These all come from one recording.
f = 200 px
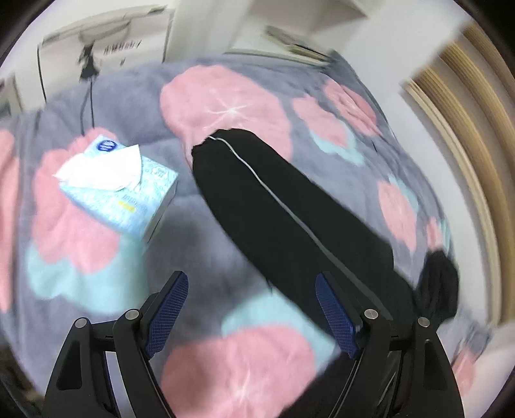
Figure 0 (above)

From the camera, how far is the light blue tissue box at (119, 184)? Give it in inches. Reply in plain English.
6.9 in or so.
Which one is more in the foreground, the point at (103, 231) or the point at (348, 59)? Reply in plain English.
The point at (103, 231) is closer.
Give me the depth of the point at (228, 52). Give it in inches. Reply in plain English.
16.4 in from the camera.
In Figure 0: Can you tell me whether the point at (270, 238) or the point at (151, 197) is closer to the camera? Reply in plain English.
The point at (151, 197) is closer to the camera.
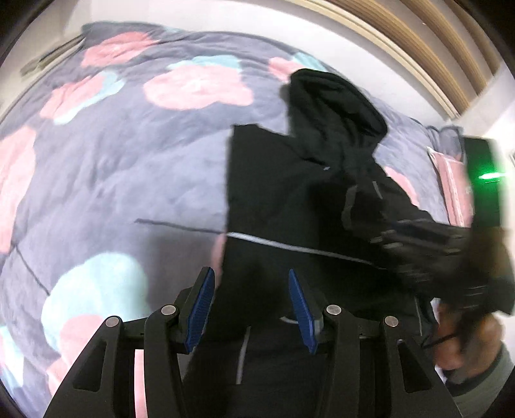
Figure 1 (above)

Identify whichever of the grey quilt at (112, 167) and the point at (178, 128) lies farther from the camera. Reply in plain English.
The point at (178, 128) lies farther out.
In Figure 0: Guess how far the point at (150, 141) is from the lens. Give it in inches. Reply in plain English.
10.6 in from the camera.
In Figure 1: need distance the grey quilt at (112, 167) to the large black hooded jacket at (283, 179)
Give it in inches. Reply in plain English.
~10.3 in
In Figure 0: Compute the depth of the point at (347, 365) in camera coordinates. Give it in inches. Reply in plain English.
Roughly 9.5 in from the viewpoint.
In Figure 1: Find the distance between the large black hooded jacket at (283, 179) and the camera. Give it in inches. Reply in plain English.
Roughly 11.5 in from the viewpoint.
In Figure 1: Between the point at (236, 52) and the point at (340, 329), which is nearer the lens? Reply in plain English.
The point at (340, 329) is closer to the camera.
